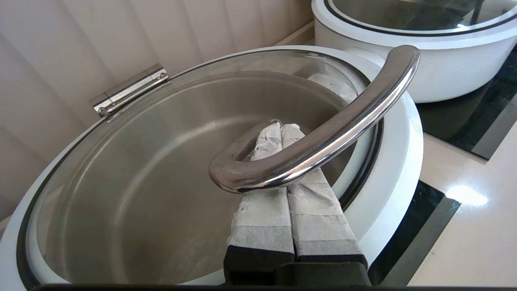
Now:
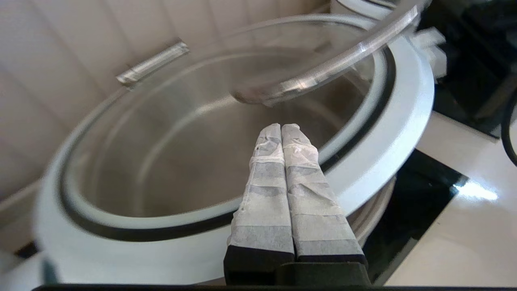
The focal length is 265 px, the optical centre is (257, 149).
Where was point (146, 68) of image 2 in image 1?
[125, 97]
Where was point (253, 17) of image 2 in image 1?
[235, 38]
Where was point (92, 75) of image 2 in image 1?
[69, 105]
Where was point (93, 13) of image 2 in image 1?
[68, 44]
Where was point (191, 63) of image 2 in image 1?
[171, 90]
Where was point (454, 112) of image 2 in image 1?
[438, 130]
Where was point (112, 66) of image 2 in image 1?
[90, 94]
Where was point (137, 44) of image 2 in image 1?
[116, 72]
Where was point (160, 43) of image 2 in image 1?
[140, 69]
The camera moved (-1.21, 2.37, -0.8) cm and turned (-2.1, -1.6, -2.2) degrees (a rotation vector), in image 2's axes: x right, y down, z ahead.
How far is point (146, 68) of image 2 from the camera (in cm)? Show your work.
Match in image 1: (125, 97)
Lens distortion: small
With the camera's turn undone = (125, 97) rotated by (2.1, 1.6, 2.2) degrees = (135, 83)
Parallax in y = 83 − 68 = 15 px
Pixels from centre = 83 − 149 = -66 px
Depth = (focal length × move down − pixels from centre × move ahead) / parallax = (265 × 2.37 − (-66) × (-0.8)) / 15 = (628.05 − 52.8) / 15 = 575.25 / 15 = 38.4 cm
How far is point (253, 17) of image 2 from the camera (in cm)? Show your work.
Match in image 1: (235, 38)
Lens distortion: small
With the camera's turn undone = (235, 38) rotated by (2.1, 1.6, 2.2) degrees = (247, 26)
Parallax in y = 26 − 17 = 9 px, too small to triangulate
Depth by eye ≈ 51.6 cm
